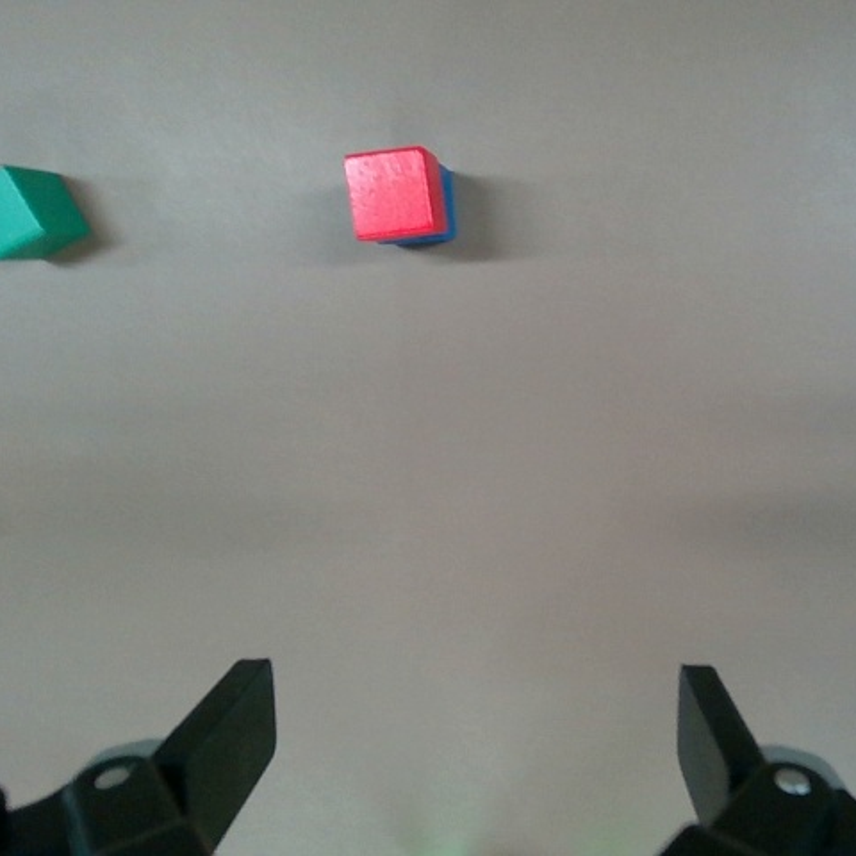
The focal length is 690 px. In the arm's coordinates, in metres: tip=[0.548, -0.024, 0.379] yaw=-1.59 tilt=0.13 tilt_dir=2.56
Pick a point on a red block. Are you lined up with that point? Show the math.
Red block: pixel (395, 182)
Spot straight below the gripper: (542, 398)
Offset right in the image ≈ -0.084 m
Offset up in the image ≈ 0.150 m
Image right, in the arm's axes = (cos(yaw), sin(yaw)) = (cos(-1.59), sin(-1.59)) = (-0.019, -1.000)
Image up, in the arm's axes = (-sin(yaw), cos(yaw)) = (1.000, -0.019)
Move = offset right × image right + offset up × image up = -0.084 × (-0.019, -1.000) + 0.150 × (1.000, -0.019) = (0.152, 0.081) m
Goal = tip + move = (0.548, -0.024) + (0.152, 0.081) = (0.700, 0.057) m
Distance to move = √(0.152² + 0.081²) = 0.172 m
Lined up (within 0.02 m)? 0.172 ≥ 0.02, so no
